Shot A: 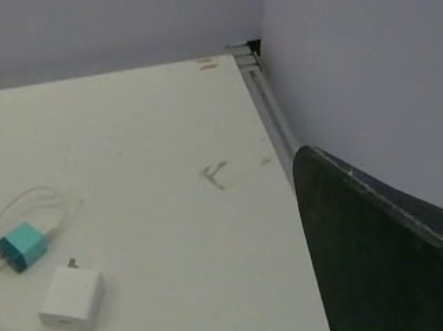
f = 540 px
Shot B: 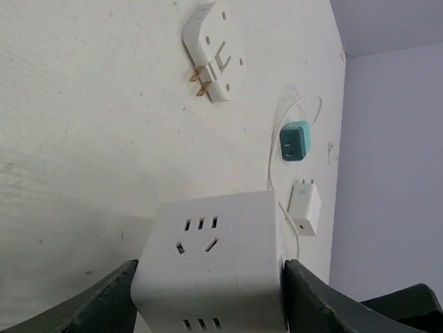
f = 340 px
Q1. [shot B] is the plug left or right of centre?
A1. right

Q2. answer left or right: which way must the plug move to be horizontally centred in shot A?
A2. right

